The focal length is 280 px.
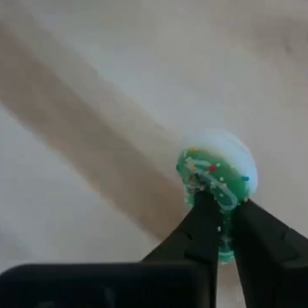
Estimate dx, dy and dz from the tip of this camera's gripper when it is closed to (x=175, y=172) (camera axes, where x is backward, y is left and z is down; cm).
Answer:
(-3.2, 1.7, -1.0)

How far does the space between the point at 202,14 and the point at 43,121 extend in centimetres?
9.7

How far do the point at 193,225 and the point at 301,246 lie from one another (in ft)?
0.092

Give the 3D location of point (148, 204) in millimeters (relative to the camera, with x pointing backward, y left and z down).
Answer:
(-140, 2, 25)

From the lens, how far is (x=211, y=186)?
0.325 feet

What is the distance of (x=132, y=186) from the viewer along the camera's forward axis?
14.2cm

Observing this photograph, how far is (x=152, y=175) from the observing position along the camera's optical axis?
0.460 ft

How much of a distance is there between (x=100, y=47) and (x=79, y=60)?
0.042 ft

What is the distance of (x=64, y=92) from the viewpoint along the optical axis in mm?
150

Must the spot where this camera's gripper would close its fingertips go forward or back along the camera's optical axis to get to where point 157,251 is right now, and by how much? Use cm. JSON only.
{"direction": "back", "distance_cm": 4.2}

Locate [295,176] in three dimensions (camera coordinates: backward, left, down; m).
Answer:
(-0.129, -0.070, 0.011)

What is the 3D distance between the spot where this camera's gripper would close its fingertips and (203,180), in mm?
14

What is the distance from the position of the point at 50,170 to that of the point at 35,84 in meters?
0.045

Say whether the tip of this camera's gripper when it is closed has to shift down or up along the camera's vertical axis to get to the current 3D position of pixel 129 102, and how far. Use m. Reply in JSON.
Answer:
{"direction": "up", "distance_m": 0.044}

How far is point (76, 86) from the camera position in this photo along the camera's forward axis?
0.488ft

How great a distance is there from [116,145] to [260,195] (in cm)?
7.5

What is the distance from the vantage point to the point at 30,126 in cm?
15.1

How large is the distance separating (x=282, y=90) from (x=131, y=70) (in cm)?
7.7

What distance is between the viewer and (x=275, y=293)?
0.057 m

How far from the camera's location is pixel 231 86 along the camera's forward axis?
0.136 metres

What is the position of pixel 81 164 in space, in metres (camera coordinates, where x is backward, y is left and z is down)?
(-0.146, 0.035, 0.005)

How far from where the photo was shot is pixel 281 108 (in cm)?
13.2
